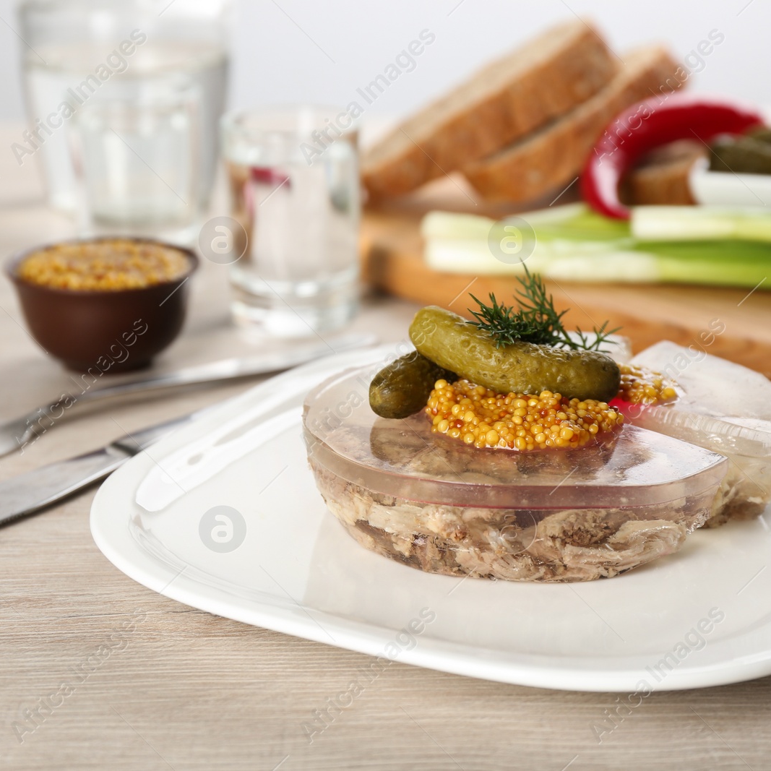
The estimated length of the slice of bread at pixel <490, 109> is 12 cm.
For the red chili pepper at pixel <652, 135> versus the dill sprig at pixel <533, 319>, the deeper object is the red chili pepper.
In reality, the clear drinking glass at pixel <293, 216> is 6 cm wide.
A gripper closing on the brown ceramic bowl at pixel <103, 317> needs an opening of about 6 cm.
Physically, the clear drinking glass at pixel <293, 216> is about 9 cm in length.
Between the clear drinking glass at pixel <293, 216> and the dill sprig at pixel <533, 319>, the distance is 17 cm.
